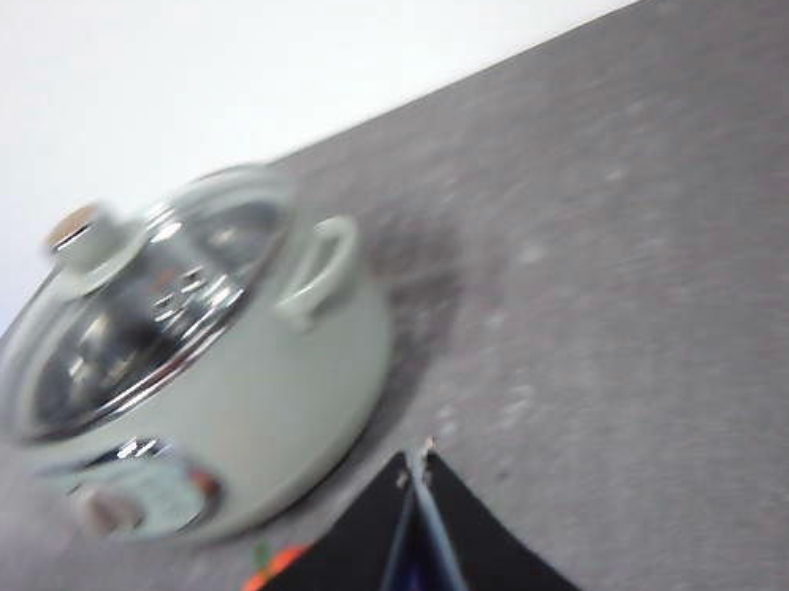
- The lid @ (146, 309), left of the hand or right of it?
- I'm going with left.
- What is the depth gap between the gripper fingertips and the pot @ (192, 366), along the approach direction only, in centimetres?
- Close to 22.0 centimetres.
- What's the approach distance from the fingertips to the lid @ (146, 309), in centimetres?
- Close to 37.5 centimetres.
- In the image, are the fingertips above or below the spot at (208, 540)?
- In the image, the fingertips are above the spot at (208, 540).
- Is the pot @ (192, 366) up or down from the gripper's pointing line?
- It's down in the gripper's frame.
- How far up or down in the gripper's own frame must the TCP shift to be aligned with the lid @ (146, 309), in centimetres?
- Go 10.1 centimetres down.
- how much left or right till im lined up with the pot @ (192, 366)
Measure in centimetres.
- Roughly 11.4 centimetres left.
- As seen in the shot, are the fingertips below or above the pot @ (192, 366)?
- The fingertips appear below the pot @ (192, 366) in the shot.
